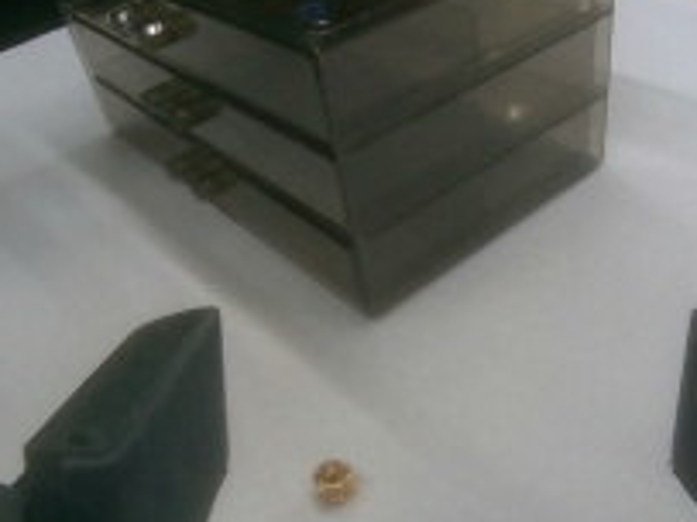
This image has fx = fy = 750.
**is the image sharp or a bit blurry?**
a bit blurry

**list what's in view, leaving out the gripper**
smoky drawer box, small brass-coloured piece, white surface

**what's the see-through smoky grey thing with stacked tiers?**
a small drawer unit

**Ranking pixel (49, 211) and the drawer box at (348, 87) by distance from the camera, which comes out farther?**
Pixel (49, 211)

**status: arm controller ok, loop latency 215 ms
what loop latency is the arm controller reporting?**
The loop latency is 215 ms.

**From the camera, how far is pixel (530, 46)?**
26.1 centimeters

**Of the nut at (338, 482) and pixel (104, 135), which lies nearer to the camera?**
The nut at (338, 482)

